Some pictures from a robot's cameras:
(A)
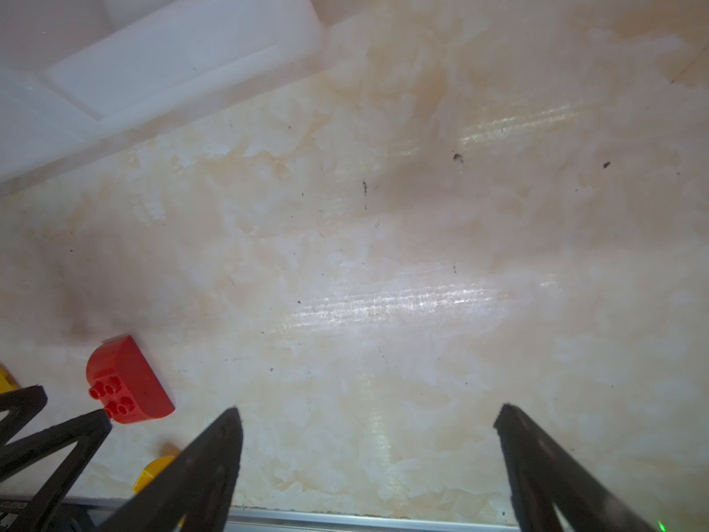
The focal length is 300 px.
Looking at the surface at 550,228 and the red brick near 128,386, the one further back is the red brick near 128,386.
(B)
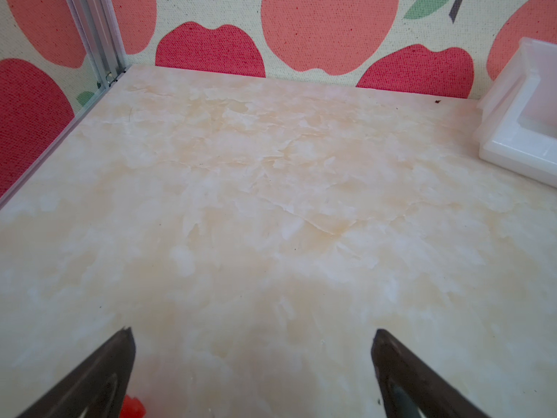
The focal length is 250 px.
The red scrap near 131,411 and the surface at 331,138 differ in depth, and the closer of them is the red scrap near 131,411.
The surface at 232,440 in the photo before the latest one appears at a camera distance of 9 cm.
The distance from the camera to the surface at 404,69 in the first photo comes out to 13 cm.
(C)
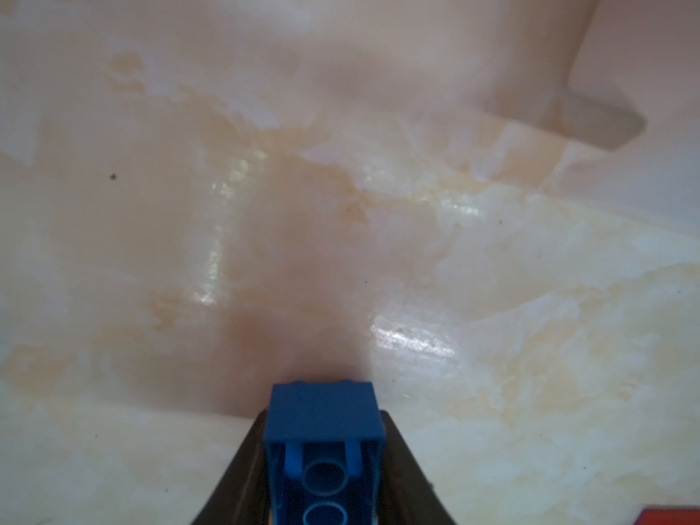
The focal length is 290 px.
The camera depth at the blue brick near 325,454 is 8 cm.
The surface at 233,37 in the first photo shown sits 10 cm from the camera.
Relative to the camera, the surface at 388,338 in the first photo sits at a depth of 17 cm.
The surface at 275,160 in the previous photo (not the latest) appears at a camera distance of 26 cm.
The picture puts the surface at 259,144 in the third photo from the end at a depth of 15 cm.
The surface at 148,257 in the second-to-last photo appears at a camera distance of 17 cm.
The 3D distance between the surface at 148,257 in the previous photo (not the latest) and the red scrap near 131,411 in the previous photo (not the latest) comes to 8 cm.
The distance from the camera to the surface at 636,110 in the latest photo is 9 cm.
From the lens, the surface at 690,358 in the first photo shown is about 13 cm away.
